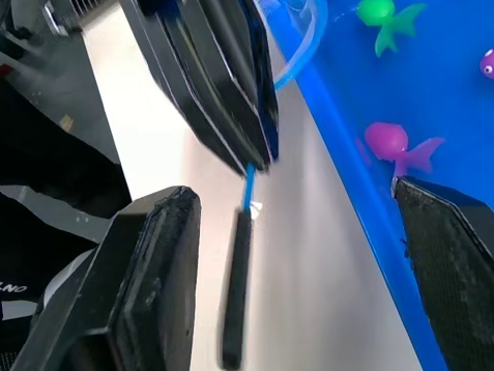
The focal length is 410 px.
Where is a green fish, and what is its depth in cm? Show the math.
Location: (375, 10)
Endpoints: (383, 51), (392, 1)
Size in pixels = sqrt((392 - 383)^2 + (51 - 1)^2) = 51 px
Real size ≈ 2.6 cm
Depth = focal length * real size / size in pixels = 410 * 2.6 / 51 = 20.9 cm
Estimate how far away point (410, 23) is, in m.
0.223
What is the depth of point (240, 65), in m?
0.110
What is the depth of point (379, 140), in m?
0.193
